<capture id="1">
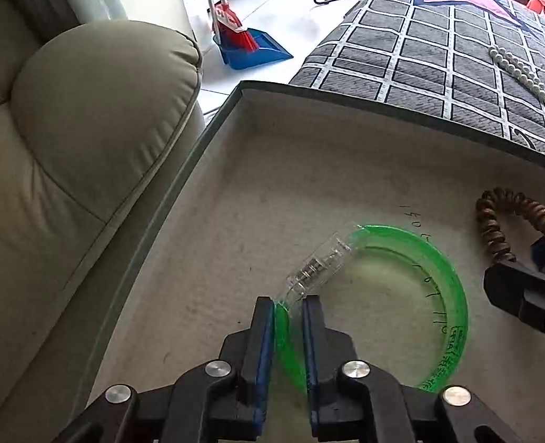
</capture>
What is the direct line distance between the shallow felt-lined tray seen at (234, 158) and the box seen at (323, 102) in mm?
51 millimeters
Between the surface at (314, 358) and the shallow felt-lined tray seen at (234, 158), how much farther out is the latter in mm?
74 millimeters
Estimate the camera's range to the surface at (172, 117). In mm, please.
347 millimeters
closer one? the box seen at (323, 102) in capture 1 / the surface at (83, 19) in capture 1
the box seen at (323, 102) in capture 1
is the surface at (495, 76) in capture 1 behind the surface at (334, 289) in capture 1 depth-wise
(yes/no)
yes
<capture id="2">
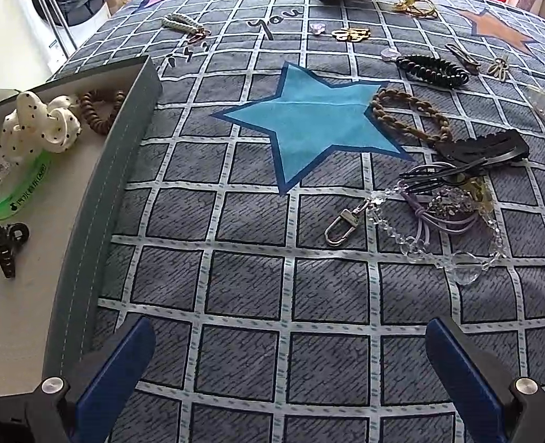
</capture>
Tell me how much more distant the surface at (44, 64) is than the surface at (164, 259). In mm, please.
737 millimeters
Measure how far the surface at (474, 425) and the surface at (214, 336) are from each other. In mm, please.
119 millimeters
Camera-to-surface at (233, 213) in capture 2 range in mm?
181 millimeters
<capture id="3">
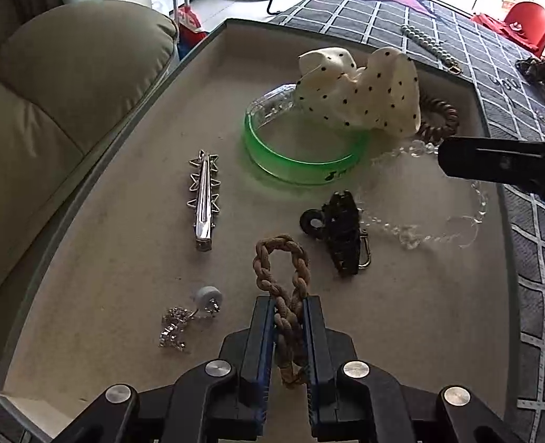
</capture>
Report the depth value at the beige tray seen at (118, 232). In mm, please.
154 millimeters
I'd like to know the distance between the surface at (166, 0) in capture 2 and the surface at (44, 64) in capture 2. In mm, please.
920 millimeters
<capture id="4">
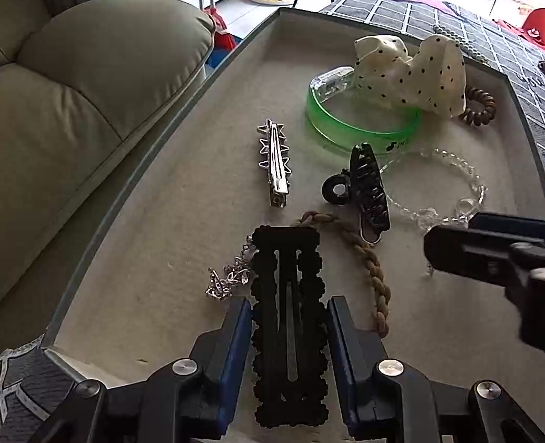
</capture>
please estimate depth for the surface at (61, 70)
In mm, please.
377 millimeters
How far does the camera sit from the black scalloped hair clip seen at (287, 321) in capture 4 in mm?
121 millimeters
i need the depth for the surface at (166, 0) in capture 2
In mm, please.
391 millimeters
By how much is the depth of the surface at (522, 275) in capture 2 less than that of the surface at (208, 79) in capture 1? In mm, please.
946 millimeters
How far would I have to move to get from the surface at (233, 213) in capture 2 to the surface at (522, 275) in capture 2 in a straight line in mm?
173 millimeters
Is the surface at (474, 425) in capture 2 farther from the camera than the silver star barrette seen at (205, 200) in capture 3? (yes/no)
no
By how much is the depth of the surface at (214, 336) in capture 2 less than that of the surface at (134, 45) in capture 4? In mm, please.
227 millimeters
